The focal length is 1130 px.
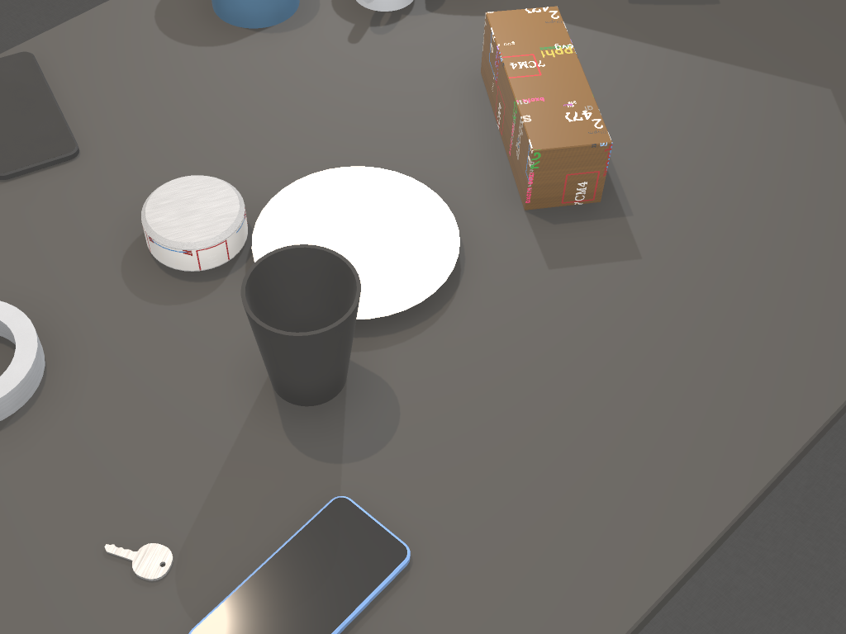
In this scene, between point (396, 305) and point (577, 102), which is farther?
point (577, 102)

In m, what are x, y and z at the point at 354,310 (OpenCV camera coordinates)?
(-0.047, -0.004, 0.789)

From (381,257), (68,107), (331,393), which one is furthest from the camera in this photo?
(68,107)

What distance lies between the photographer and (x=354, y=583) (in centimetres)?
76.0

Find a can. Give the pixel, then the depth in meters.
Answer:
(195, 223), 0.926 meters

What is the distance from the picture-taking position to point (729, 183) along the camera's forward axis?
3.348 ft

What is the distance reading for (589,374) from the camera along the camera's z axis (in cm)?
88.4

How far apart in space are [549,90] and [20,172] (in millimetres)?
470

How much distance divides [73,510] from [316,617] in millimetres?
194

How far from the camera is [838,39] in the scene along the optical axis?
1.156 m

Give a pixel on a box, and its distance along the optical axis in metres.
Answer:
(544, 108), 0.970 metres

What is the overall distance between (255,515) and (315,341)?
0.434 feet

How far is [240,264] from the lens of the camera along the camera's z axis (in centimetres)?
94.6

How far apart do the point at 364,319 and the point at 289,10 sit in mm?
415

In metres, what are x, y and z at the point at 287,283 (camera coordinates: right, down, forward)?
(-0.100, -0.025, 0.841)

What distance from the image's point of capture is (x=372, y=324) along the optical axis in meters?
0.910

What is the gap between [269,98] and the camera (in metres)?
1.077

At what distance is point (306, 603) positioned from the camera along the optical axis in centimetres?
75.1
